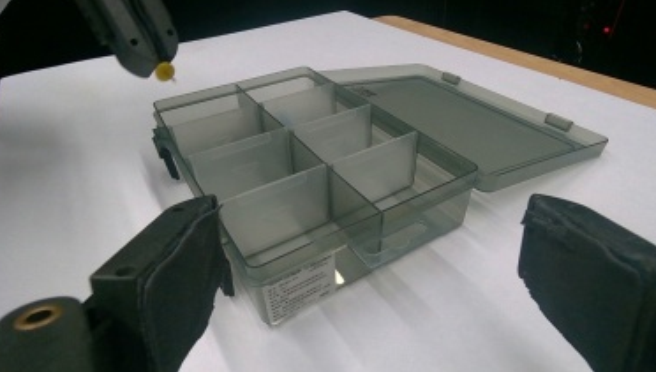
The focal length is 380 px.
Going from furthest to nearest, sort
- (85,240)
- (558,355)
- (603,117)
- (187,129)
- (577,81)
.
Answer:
1. (577,81)
2. (603,117)
3. (187,129)
4. (85,240)
5. (558,355)

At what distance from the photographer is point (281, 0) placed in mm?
792

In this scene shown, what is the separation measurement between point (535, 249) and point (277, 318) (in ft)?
0.40

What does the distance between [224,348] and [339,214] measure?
9.0 centimetres

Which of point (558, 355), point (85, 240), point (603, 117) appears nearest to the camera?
point (558, 355)

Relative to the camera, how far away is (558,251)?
79 mm

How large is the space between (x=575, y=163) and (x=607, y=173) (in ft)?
0.07

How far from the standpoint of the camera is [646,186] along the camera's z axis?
24.5 centimetres

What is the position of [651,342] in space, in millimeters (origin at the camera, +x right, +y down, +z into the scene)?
(53, 26, 61)

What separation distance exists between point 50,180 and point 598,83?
529mm

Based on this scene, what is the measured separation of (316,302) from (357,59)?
0.35 m

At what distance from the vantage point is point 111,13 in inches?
6.40

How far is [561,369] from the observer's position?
0.15 m

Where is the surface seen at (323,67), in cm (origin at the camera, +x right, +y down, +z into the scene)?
(-0.5, -13.6, 44.5)

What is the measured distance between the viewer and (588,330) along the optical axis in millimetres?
73

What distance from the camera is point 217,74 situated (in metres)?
0.45

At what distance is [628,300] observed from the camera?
6.3cm

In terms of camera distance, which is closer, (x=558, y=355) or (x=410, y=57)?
(x=558, y=355)

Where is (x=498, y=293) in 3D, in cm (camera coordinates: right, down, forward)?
(8.4, 5.3, 18.5)

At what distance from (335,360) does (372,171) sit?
10.9 centimetres

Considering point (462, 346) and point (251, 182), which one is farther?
point (251, 182)

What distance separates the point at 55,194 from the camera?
10.55 inches

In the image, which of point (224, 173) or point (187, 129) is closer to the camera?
point (224, 173)
